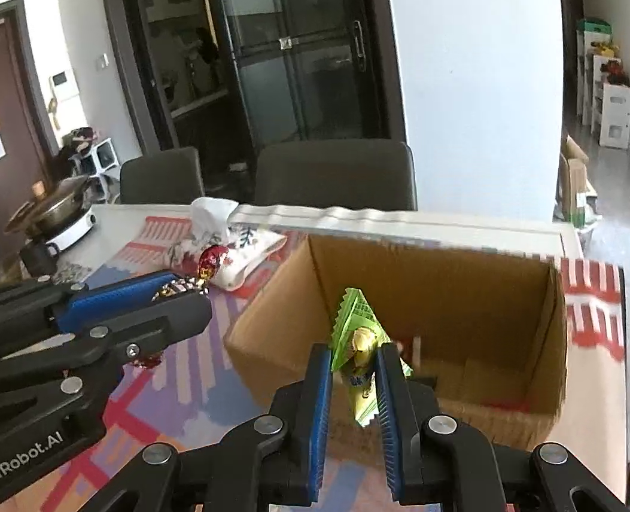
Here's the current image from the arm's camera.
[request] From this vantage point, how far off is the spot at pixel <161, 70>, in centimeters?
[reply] Close to 241.4 centimeters.
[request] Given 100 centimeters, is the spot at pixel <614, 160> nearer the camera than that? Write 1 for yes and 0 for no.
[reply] 0
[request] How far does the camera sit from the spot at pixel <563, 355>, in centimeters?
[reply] It's 18.4 centimeters away.
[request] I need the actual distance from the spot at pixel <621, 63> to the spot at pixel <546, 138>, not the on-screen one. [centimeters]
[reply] Around 261.9 centimeters, point to point.
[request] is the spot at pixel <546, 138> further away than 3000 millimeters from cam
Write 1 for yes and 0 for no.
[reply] 0
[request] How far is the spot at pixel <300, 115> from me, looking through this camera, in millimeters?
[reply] Maybe 1617 millimeters.
